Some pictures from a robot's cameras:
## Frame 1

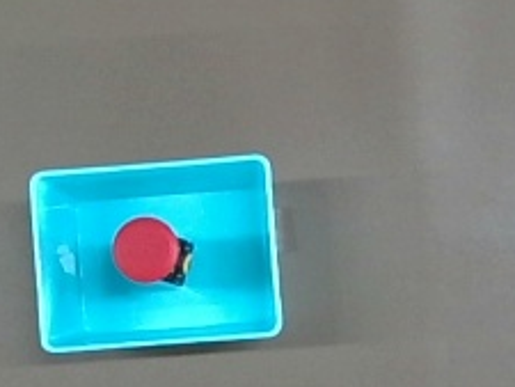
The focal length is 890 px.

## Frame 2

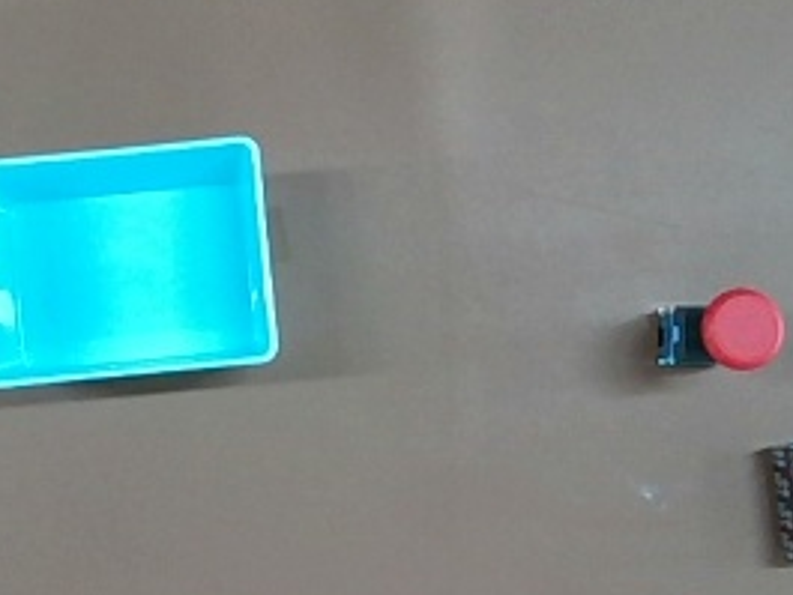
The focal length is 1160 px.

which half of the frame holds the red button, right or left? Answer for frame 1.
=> left
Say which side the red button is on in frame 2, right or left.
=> right
